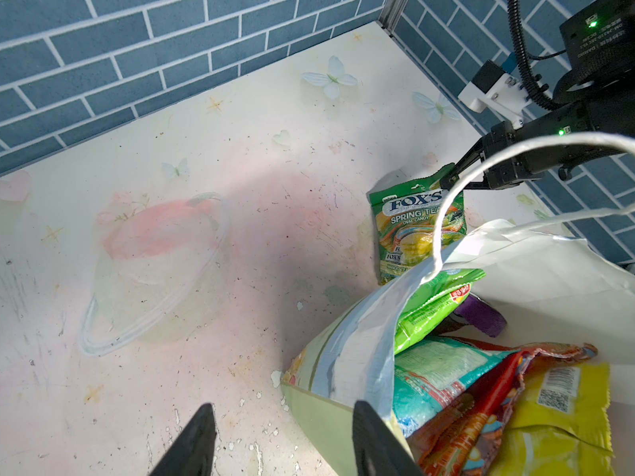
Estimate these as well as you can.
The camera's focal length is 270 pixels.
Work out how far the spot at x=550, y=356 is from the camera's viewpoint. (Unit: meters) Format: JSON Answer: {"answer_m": 0.252}
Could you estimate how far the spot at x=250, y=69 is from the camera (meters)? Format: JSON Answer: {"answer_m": 0.545}
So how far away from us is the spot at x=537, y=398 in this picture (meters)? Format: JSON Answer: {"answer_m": 0.226}
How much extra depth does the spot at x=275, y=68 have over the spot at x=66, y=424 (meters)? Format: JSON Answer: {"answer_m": 0.281}
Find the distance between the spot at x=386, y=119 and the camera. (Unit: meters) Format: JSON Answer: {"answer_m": 0.577}
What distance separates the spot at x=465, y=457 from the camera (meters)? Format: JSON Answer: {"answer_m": 0.215}
